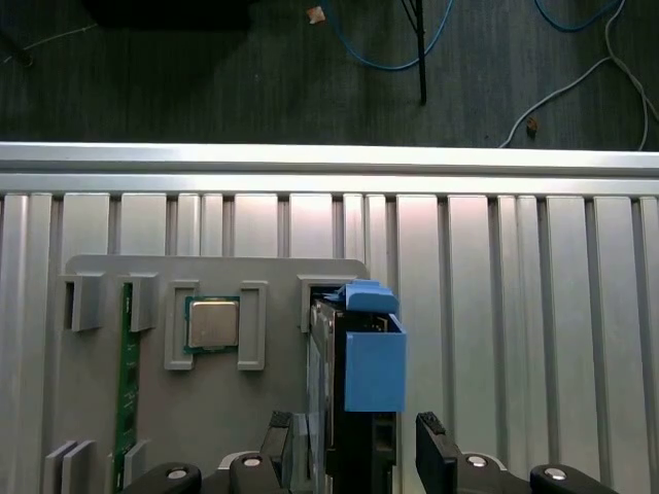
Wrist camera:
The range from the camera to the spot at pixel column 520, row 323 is 301 millimetres.
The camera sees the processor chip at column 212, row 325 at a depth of 265 millimetres.
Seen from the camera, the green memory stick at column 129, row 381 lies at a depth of 253 millimetres.
